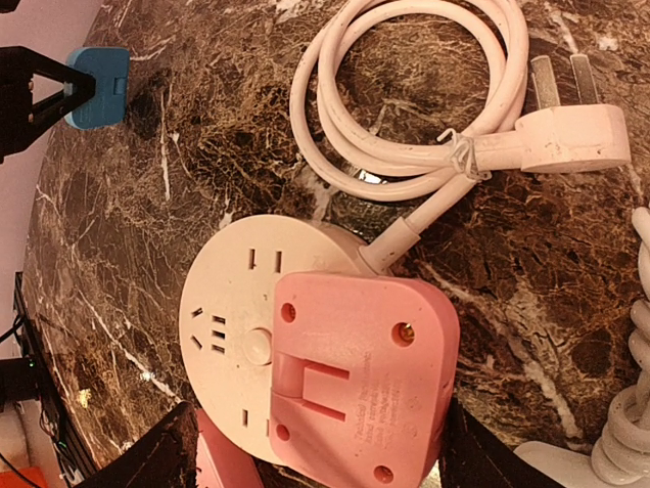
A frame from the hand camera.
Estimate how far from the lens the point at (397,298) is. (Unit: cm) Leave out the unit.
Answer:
8.3
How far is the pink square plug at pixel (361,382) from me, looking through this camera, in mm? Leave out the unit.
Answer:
87
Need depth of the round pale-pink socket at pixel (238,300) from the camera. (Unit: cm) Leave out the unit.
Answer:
13.2
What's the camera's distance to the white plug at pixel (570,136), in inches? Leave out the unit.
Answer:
2.9
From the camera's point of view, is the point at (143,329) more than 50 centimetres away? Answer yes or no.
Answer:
no
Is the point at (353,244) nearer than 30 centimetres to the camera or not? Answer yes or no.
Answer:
yes
